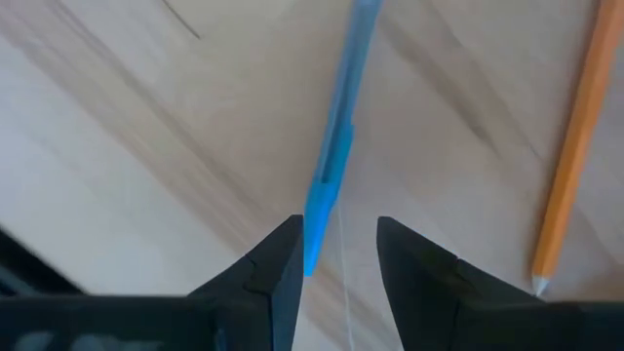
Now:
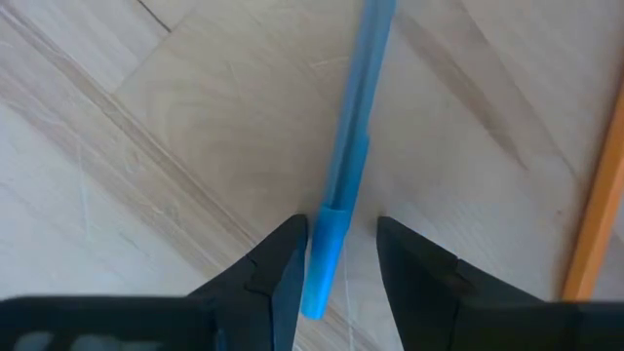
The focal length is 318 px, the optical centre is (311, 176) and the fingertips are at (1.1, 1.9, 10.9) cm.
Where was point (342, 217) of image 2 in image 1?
[331, 189]
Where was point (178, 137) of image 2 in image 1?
[202, 123]
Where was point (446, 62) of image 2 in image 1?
[426, 63]
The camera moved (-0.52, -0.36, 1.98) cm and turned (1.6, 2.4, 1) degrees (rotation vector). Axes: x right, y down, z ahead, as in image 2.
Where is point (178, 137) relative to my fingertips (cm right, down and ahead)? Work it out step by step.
Same point in image 1: (202, 123)
Lens distortion: small
Without the rotation = (202, 123) rotated by (-1.6, -2.4, -1) degrees = (187, 133)
Shift in x = 187 - 178 = 9 px, too small to triangulate
Estimated depth ≈ 9.8 cm
Right of the camera = (x - centre x) · depth / focal length = (178 - 311) · 9.8 / 318 = -4.1 cm
Down from the camera = (y - centre y) · depth / focal length = (137 - 176) · 9.8 / 318 = -1.2 cm
From the fingertips = (right, down, depth) - fingertips = (-4.1, -1.2, 9.8) - (1.1, 1.9, 10.9) = (-5.2, -3.1, -1.1) cm
Is that point where the fingertips would close? no
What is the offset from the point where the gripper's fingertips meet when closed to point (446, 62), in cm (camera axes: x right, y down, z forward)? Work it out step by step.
Same point in image 1: (426, 63)
Lens distortion: small
Without the rotation = (426, 63) rotated by (-1.6, -2.4, -1) degrees = (408, 73)
Shift in x = 408 - 446 = -38 px
Pixels from centre = 408 - 311 = 97 px
Depth = (focal length · move right - pixels from centre · move ahead) / shift = (318 · (-0.52) - 97 · 1.98) / (-38) = (-165.36 - 192.06) / (-38) = -357.42 / (-38) = 9.4 cm
Right of the camera = (x - centre x) · depth / focal length = (446 - 311) · 9.4 / 318 = 4.0 cm
Down from the camera = (y - centre y) · depth / focal length = (62 - 176) · 9.4 / 318 = -3.4 cm
From the fingertips = (right, down, depth) - fingertips = (4.0, -3.4, 9.4) - (1.1, 1.9, 10.9) = (2.9, -5.3, -1.5) cm
Is that point where the fingertips would close? no
